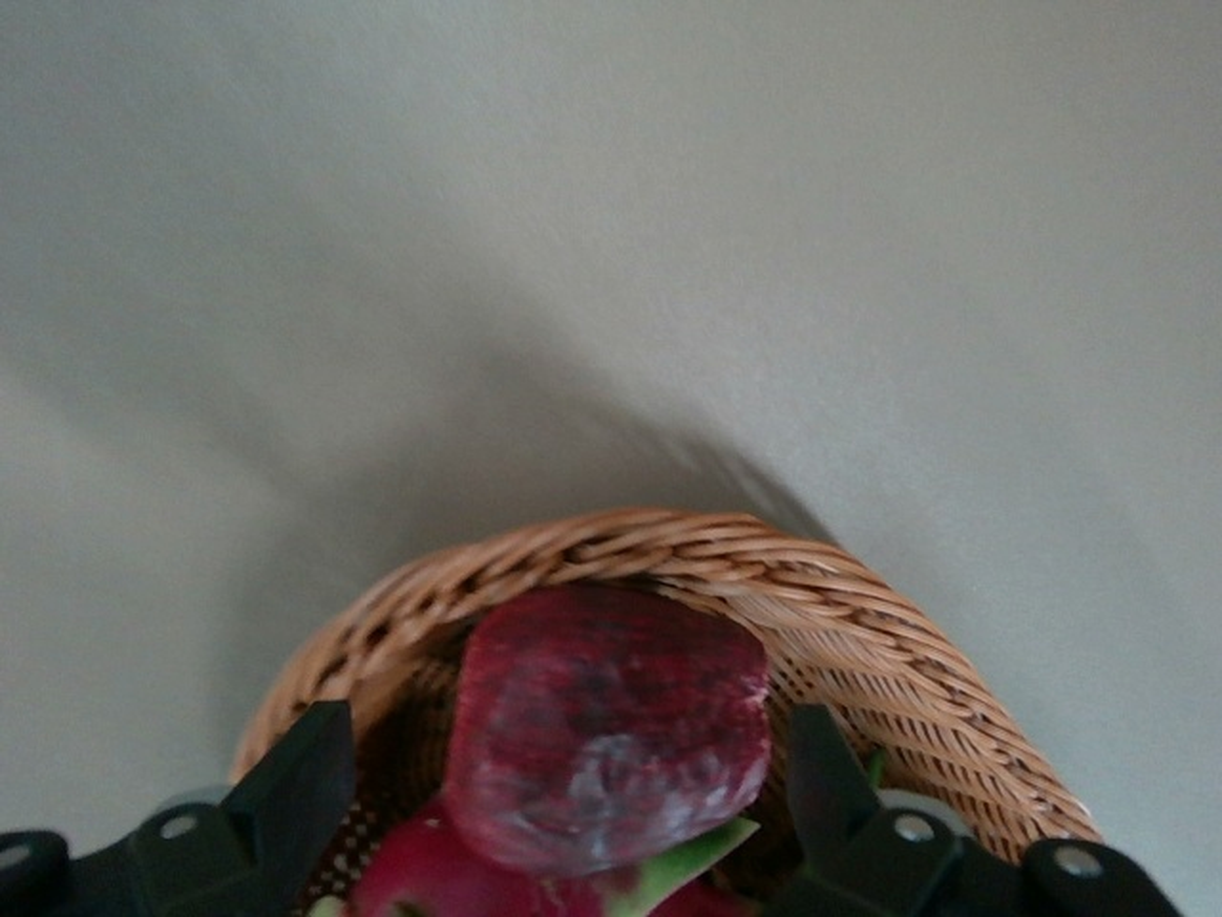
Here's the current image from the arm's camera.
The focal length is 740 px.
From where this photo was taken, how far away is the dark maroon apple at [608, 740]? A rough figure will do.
Approx. 16 cm.

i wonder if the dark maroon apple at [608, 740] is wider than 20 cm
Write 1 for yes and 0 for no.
0

